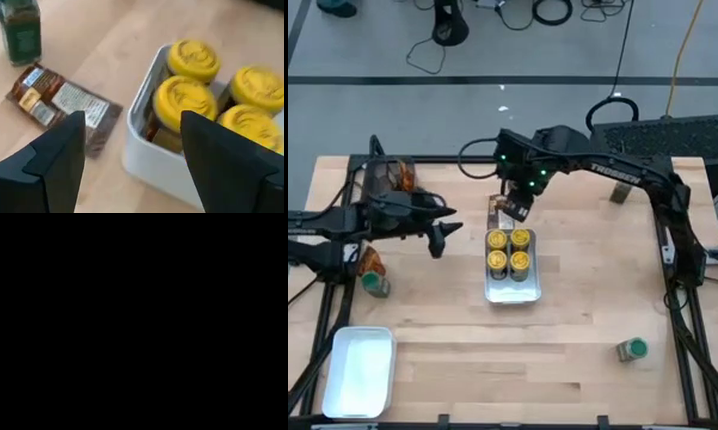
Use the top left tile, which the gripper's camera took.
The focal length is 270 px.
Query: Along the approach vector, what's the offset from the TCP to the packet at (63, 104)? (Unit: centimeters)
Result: 19.1 centimeters
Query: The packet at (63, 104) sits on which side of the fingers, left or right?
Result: left
